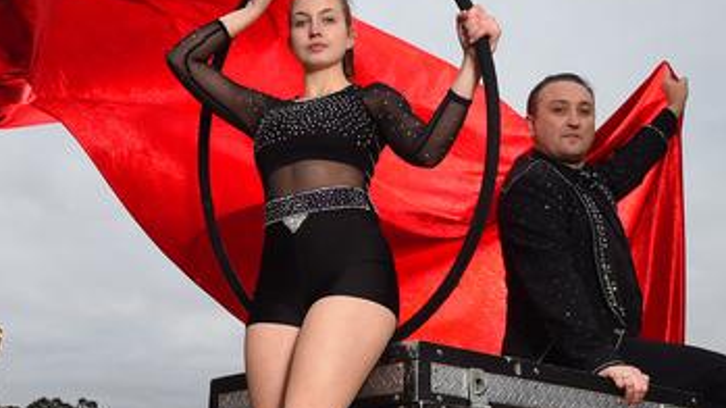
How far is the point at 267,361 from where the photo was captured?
9.55 ft

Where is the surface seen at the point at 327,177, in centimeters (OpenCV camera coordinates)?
(-10, -7, 300)

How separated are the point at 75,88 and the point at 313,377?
371 cm

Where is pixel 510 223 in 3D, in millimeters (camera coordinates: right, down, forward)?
(507, 68, 3812)

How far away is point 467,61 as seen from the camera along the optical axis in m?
3.21

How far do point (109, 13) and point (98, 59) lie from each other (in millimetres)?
323

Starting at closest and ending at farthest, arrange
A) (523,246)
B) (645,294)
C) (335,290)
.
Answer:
(335,290) < (523,246) < (645,294)

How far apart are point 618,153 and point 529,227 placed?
972mm

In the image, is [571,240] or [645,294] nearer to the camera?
[571,240]

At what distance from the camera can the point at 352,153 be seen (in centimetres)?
305

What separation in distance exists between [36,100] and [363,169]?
345 centimetres

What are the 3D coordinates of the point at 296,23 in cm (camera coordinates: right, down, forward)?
(-20, -53, 327)

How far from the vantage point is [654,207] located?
5682mm

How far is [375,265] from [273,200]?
35cm

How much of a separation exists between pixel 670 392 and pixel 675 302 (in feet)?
4.88

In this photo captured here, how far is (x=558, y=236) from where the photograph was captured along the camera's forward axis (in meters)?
3.72

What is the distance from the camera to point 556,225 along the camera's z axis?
3749mm

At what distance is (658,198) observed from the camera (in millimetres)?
5671

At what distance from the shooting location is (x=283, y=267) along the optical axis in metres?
2.95

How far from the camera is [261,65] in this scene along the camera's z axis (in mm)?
6172

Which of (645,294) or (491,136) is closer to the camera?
(491,136)

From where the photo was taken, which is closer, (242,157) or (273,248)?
(273,248)

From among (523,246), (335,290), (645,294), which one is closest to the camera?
(335,290)
